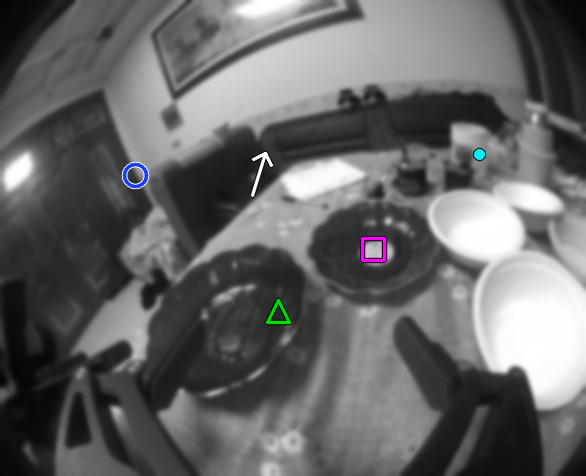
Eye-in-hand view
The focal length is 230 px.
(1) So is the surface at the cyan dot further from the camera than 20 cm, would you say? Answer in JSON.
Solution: {"value": true}
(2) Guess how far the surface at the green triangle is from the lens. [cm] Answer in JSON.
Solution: {"value_cm": 24.9}
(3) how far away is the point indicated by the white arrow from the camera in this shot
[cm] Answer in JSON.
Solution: {"value_cm": 152.2}
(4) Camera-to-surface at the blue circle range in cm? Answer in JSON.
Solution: {"value_cm": 246.9}
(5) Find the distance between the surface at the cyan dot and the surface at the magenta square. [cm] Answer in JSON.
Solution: {"value_cm": 32.0}
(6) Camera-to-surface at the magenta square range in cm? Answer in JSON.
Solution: {"value_cm": 28.0}
